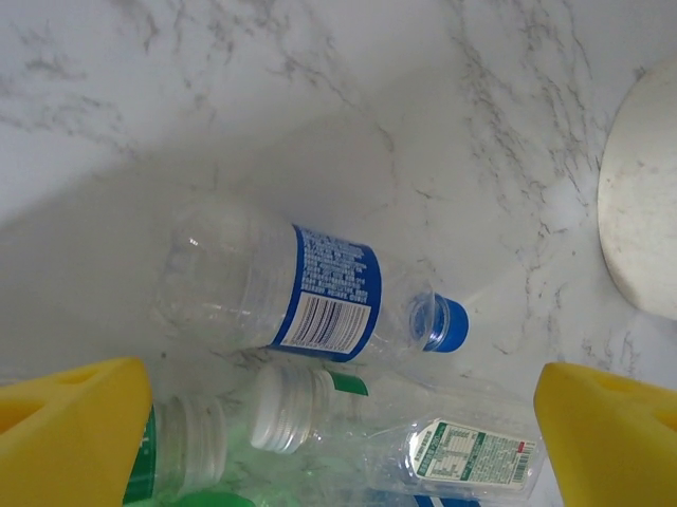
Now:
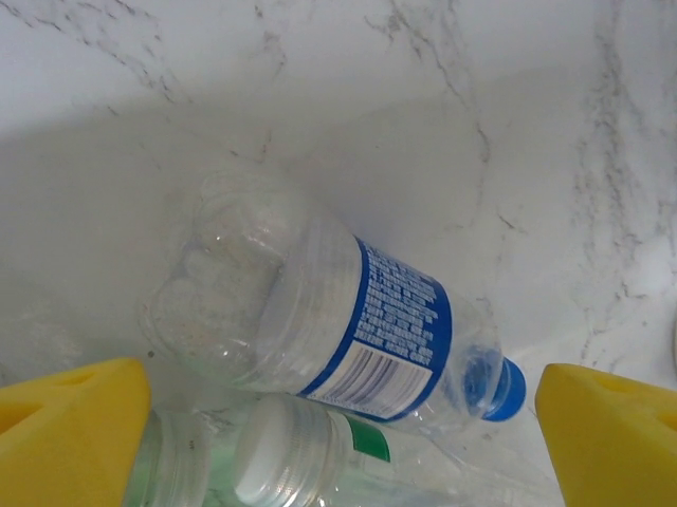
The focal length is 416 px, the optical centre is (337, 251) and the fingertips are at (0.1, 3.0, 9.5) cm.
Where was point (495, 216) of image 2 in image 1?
[413, 191]
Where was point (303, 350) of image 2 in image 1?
[269, 308]
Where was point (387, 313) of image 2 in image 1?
[323, 269]
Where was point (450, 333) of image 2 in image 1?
[379, 277]
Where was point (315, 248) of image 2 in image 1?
[258, 234]
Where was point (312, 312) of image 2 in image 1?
[266, 277]
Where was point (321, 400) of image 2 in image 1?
[292, 345]
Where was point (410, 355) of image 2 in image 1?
[349, 297]
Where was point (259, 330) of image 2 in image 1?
[234, 300]
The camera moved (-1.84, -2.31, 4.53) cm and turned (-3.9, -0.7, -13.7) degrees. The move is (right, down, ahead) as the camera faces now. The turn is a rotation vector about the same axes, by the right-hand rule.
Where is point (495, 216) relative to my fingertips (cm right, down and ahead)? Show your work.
Same point in image 1: (413, 191)
Lens distortion: small
With the camera's turn undone = (413, 191) rotated by (3.9, 0.7, 13.7) degrees = (435, 183)
Shift in x = 435 − 495 = -60 px
Pixels from centre = 435 − 337 = 98 px
Depth = (focal length × move right − pixels from centre × move ahead) / shift = (416 × (-1.84) − 98 × 4.53) / (-60) = (-765.44 − 443.94) / (-60) = -1209.38 / (-60) = 20.2 cm
Right of the camera = (x − centre x) × depth / focal length = (495 − 337) × 20.2 / 416 = 7.7 cm
Down from the camera = (y − centre y) × depth / focal length = (216 − 251) × 20.2 / 416 = -1.7 cm
From the fingertips = (right, down, depth) − fingertips = (7.7, -1.7, 20.2) − (0.1, 3.0, 9.5) = (7.6, -4.7, 10.7) cm
Between the fingers? no
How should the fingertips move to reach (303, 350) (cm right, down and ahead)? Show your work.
Same point in image 1: (269, 308)
Lens distortion: small
With the camera's turn undone = (269, 308) rotated by (3.9, 0.7, 13.7) degrees = (266, 263)
Shift in y = 263 − 350 = -87 px
Pixels from centre = 263 − 251 = 12 px
Depth = (focal length × move down − pixels from centre × move ahead) / shift = (416 × (-2.31) − 12 × 4.53) / (-87) = (-960.96 − 54.36) / (-87) = -1015.32 / (-87) = 11.7 cm
Right of the camera = (x − centre x) × depth / focal length = (303 − 337) × 11.7 / 416 = -1.0 cm
Down from the camera = (y − centre y) × depth / focal length = (350 − 251) × 11.7 / 416 = 2.8 cm
From the fingertips = (right, down, depth) − fingertips = (-1.0, 2.8, 11.7) − (0.1, 3.0, 9.5) = (-1.1, -0.2, 2.2) cm
Between the fingers? no
